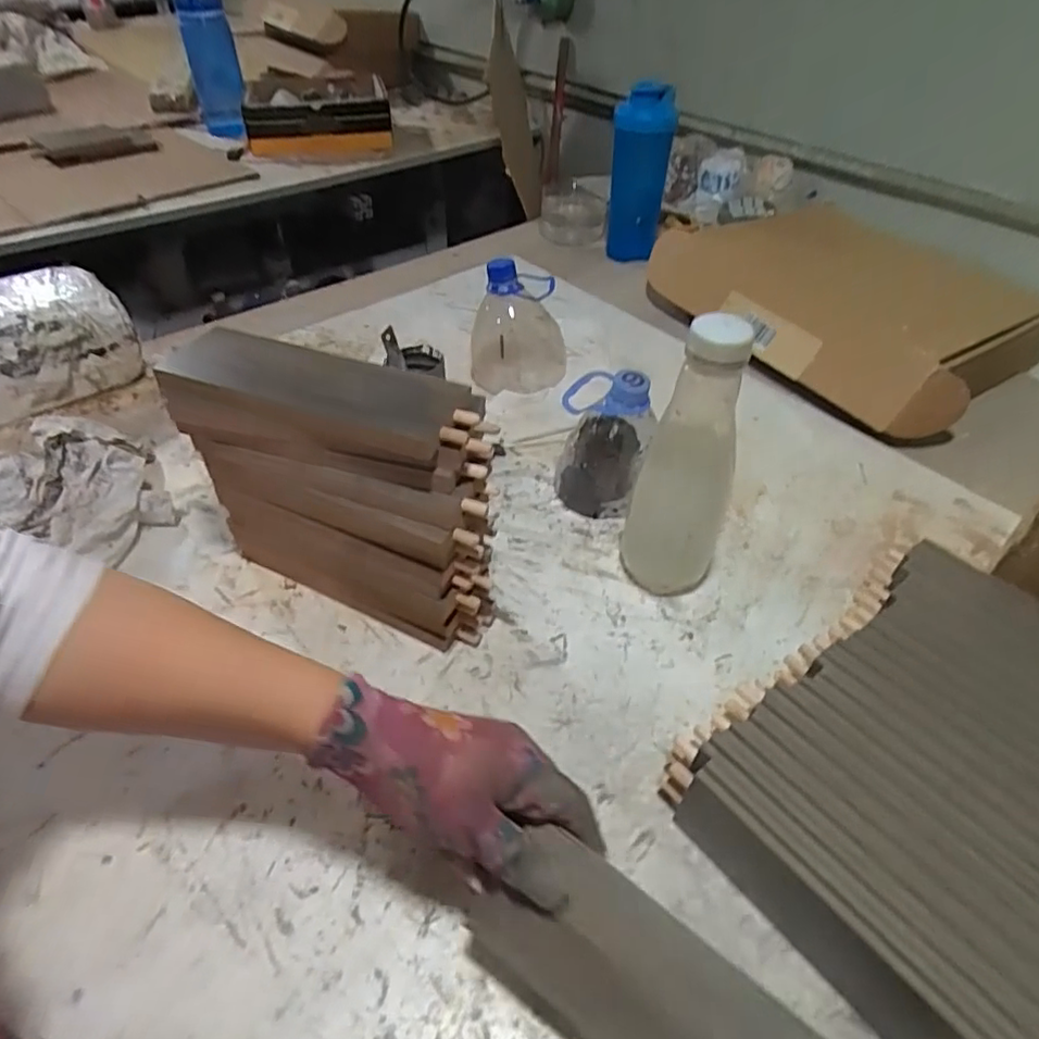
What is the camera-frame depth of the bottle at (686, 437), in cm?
48.0
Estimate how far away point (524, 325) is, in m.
0.666
